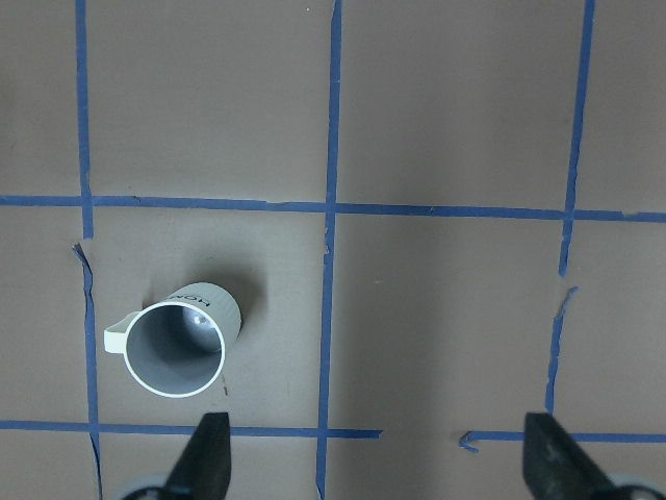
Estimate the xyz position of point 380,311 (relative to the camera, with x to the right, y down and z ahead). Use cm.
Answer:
(4.6, 6.2, 50.1)

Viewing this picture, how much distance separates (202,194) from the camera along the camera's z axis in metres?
0.482

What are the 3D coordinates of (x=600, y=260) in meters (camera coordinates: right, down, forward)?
(0.273, 0.009, 0.497)

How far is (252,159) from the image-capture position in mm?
478

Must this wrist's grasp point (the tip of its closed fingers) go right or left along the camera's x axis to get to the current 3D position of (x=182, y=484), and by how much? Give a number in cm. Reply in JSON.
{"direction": "left", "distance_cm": 4.7}

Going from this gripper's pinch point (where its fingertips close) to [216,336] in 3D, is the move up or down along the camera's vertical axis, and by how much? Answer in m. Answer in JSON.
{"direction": "down", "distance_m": 0.030}

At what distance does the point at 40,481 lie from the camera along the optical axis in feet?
1.703

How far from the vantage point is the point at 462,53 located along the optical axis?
46.7 cm

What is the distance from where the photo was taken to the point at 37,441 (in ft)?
1.683

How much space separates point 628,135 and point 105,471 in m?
0.646

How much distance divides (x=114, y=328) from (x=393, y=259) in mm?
271

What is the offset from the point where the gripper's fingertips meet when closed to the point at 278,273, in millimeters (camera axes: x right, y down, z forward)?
(-71, -35, 334)

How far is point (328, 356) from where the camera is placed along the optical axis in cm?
50.7

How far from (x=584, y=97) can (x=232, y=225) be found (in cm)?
37.1

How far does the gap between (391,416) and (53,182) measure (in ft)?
1.377

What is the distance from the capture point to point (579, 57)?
0.470 meters

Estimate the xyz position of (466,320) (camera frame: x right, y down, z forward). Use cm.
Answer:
(13.6, 7.1, 50.3)

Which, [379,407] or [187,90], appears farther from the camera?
[379,407]

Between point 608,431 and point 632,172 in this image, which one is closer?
point 632,172

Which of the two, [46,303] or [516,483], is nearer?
[46,303]

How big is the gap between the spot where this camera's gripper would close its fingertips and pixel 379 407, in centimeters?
37.2

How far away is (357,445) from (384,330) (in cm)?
13.0

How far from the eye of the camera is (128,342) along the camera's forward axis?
405 mm

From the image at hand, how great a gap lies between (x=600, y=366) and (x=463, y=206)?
0.748 ft

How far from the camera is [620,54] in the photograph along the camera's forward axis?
470mm
